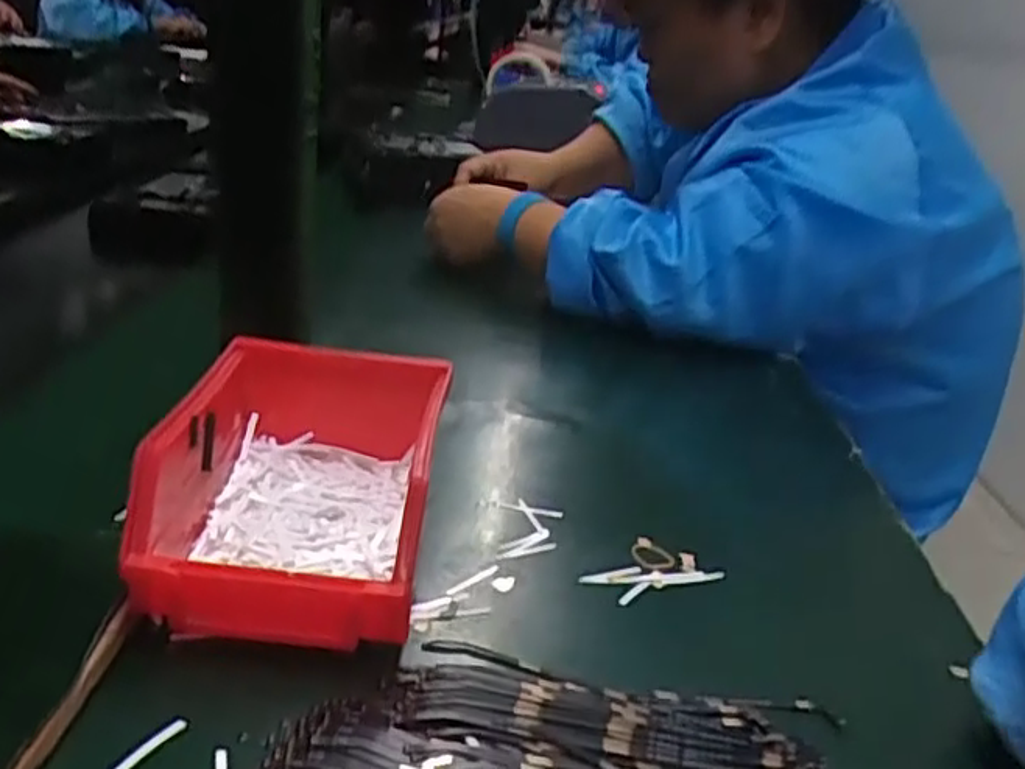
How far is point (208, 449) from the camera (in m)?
0.357
